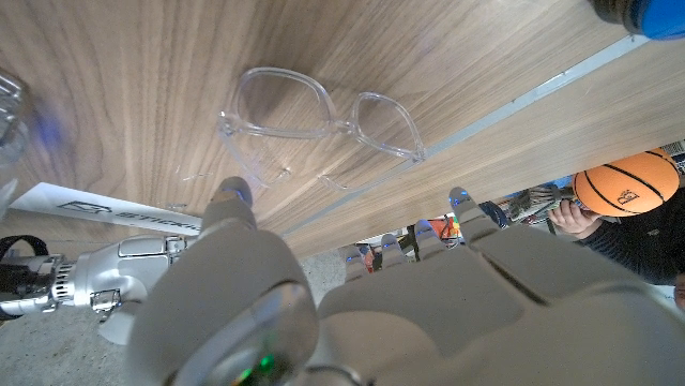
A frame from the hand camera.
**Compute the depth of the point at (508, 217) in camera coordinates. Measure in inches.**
approximately 22.9 inches

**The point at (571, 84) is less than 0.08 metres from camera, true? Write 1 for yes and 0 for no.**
0

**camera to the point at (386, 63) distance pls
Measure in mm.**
approximately 154 millimetres

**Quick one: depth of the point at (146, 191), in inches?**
approximately 11.3 inches

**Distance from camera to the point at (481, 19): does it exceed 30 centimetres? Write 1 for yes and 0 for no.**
0

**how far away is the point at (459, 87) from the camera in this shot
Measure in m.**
approximately 0.179 metres

